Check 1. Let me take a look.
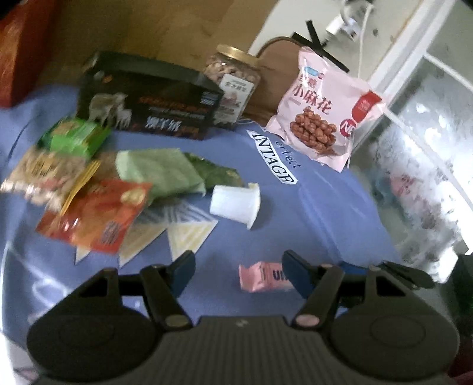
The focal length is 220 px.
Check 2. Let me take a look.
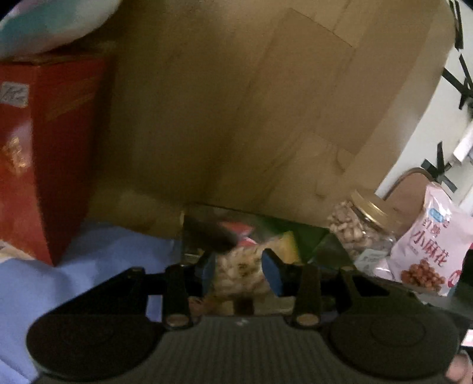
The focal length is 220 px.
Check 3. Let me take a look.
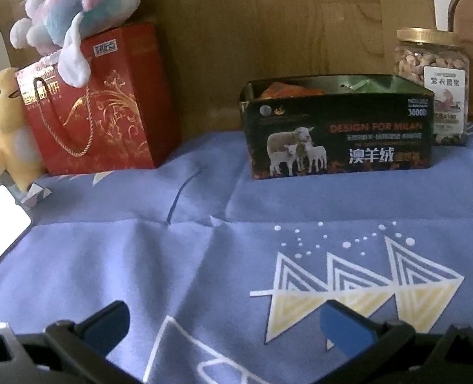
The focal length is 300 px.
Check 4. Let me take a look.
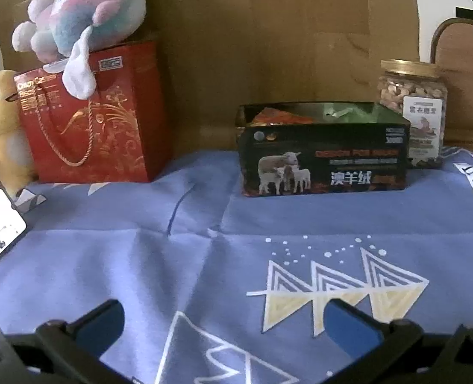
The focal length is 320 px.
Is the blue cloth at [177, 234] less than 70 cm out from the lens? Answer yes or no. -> yes
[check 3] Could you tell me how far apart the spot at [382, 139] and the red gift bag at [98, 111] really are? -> 33.2 cm
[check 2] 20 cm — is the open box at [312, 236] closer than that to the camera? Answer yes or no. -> no
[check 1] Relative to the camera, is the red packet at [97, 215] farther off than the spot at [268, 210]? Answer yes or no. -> no
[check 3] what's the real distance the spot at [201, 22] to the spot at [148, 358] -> 41.9 cm
